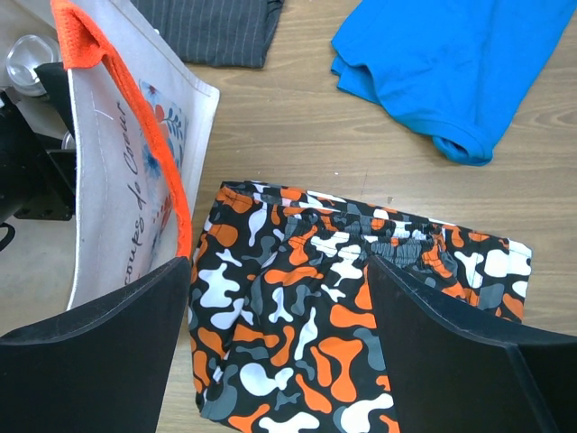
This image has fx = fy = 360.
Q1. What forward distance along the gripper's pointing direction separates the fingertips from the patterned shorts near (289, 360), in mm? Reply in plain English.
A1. Only counting the approach direction, the patterned shorts near (289, 360) is forward of the fingertip plane by 44mm.

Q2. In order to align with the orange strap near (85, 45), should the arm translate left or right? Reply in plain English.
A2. To center on the orange strap near (85, 45), the arm must translate left.

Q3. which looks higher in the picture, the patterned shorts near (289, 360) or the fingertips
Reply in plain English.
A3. In the picture, the fingertips appear higher than the patterned shorts near (289, 360).

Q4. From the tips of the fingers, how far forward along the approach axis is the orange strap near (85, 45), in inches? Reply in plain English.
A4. For the fingertips to be even with the orange strap near (85, 45), the arm must advance 4.5in.

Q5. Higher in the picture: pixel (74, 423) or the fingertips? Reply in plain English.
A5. The fingertips are higher in the picture.

